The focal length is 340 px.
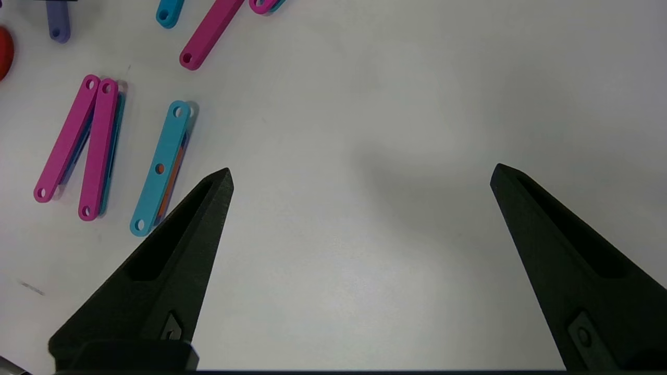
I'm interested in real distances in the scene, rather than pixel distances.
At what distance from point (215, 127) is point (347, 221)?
0.452ft

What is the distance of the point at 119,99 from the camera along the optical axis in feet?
1.025

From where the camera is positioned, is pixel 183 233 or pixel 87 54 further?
pixel 87 54

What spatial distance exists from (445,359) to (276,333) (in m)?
0.123

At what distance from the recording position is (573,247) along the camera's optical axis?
0.268ft

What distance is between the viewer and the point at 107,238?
1.005ft

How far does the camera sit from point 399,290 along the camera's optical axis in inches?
9.33

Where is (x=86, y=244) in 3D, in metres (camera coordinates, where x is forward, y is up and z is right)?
(0.312, -0.049, -0.231)

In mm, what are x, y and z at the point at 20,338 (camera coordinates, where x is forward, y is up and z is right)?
(325, -141, -304)

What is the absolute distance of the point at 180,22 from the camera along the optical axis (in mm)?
303

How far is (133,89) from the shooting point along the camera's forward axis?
1.019 feet

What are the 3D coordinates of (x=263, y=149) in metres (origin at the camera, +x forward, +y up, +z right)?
(0.272, 0.034, -0.058)

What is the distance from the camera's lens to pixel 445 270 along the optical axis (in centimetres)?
23.1

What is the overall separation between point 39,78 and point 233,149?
0.787ft

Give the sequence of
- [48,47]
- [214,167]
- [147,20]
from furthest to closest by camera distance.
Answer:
[48,47]
[147,20]
[214,167]

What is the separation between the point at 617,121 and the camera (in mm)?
213

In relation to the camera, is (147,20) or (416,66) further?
(147,20)

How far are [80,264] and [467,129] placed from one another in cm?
35.5

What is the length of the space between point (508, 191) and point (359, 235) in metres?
0.146

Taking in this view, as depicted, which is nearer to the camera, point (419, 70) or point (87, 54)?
point (419, 70)

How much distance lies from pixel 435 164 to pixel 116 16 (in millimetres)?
329

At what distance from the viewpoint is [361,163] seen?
252mm

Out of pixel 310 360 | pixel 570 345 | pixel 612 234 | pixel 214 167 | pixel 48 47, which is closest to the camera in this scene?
pixel 570 345
